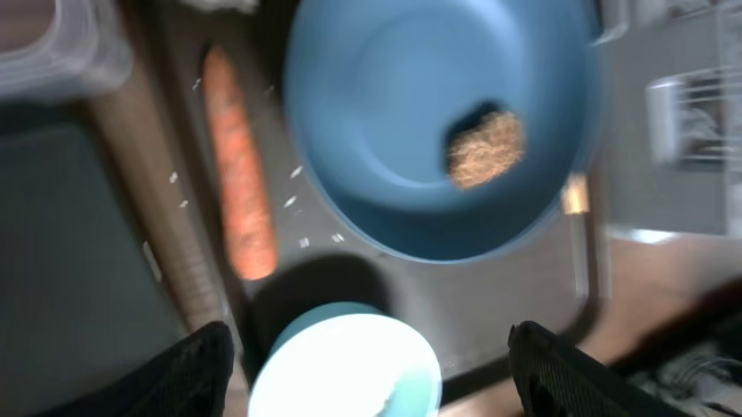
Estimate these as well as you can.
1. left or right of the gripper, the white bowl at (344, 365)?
The white bowl at (344, 365)? left.
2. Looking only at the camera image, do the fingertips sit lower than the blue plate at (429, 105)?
Yes.
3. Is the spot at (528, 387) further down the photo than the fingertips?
Yes.
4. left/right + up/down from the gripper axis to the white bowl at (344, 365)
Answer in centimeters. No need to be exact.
Move 2 centimeters left and 15 centimeters down.
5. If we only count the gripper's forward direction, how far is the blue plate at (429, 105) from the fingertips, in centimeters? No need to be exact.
About 20 centimeters.
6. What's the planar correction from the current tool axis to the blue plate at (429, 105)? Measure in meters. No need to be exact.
Go 0.04 meters right and 0.02 meters up.
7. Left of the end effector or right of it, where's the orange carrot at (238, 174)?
Left for the orange carrot at (238, 174).
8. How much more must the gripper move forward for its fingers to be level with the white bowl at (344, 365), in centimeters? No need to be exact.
Around 12 centimeters forward.
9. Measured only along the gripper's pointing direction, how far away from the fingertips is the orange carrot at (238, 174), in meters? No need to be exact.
Something like 0.13 meters.
